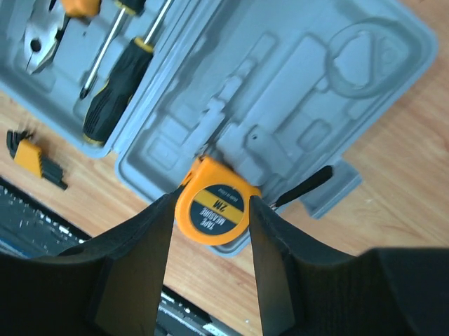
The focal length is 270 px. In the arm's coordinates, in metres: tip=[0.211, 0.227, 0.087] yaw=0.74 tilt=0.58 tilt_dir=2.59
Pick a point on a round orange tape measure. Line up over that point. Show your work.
Round orange tape measure: pixel (212, 206)
Spot straight below the gripper: (223, 177)
Offset right in the picture ≈ -0.007 m
Offset up in the picture ≈ -0.021 m
Picture right, in the arm's axes = (cos(yaw), sin(yaw)) = (cos(0.74), sin(0.74)) = (0.738, 0.674)
Picture up, in the arm's axes = (-sin(yaw), cos(yaw)) = (-0.674, 0.738)
Move = offset right * picture right + offset up * picture up = -0.007 * (0.738, 0.674) + (-0.021) * (-0.674, 0.738) = (0.009, -0.020) m
Goal = tip + move = (0.211, 0.227) + (0.009, -0.020) = (0.220, 0.207) m
Distance to move = sqrt(0.009^2 + (-0.020)^2) = 0.022 m
Already lined up (within 0.02 m)? 0.022 >= 0.02, so no
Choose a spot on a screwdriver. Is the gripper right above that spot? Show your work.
Screwdriver: pixel (109, 103)
Spot straight below the gripper: (223, 177)
Offset right in the picture ≈ -0.081 m
Offset up in the picture ≈ 0.048 m
Picture right, in the arm's axes = (cos(yaw), sin(yaw)) = (cos(0.74), sin(0.74)) = (0.738, 0.674)
Picture up, in the arm's axes = (-sin(yaw), cos(yaw)) = (-0.674, 0.738)
Move = offset right * picture right + offset up * picture up = -0.081 * (0.738, 0.674) + 0.048 * (-0.674, 0.738) = (-0.092, -0.019) m
Goal = tip + move = (0.211, 0.227) + (-0.092, -0.019) = (0.119, 0.208) m
Distance to move = sqrt((-0.092)^2 + (-0.019)^2) = 0.094 m
Lined up (within 0.02 m)? 0.094 >= 0.02, so no
